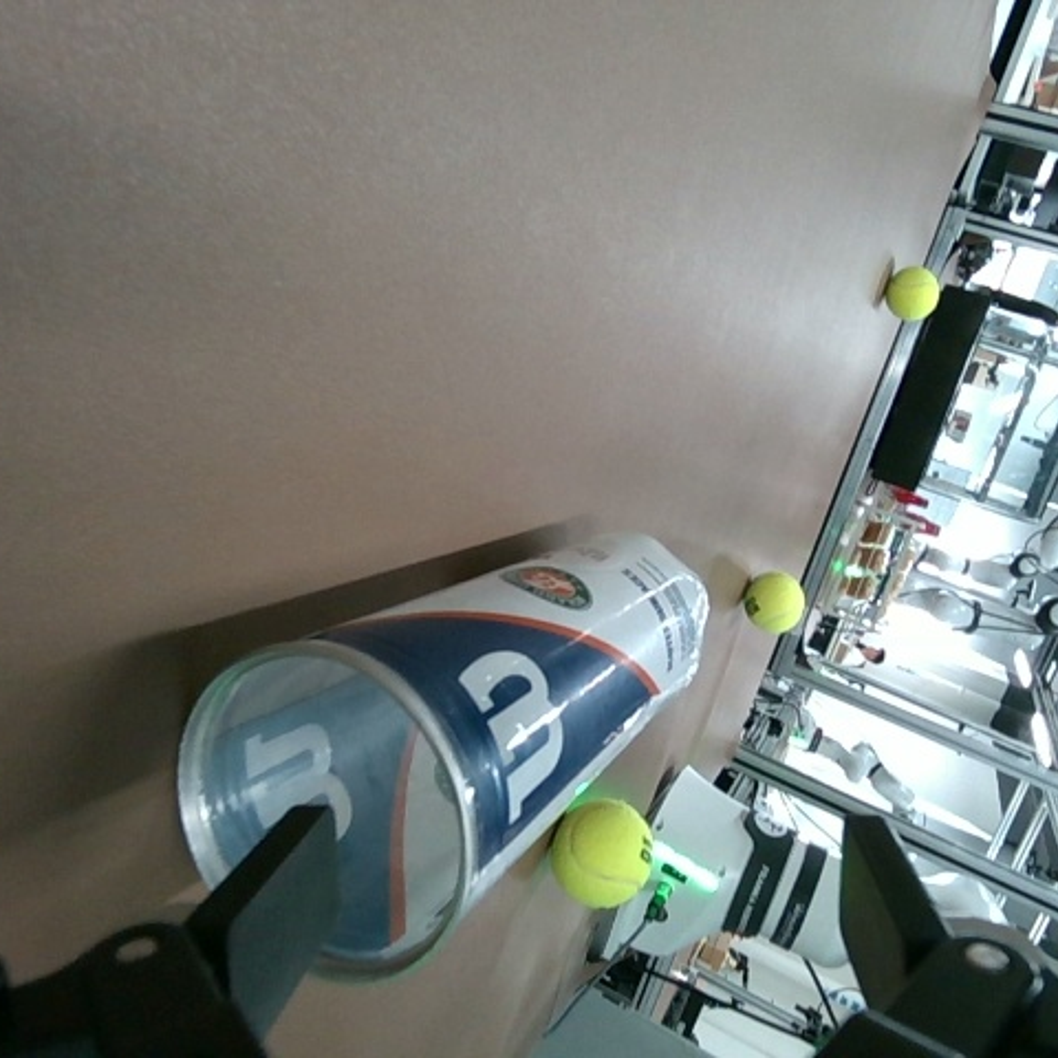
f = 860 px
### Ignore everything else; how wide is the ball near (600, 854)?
I'd put it at 2.5 inches.

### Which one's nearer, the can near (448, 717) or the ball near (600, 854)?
Looks like the can.

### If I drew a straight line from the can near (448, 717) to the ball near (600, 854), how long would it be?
That's roughly 14.8 inches.

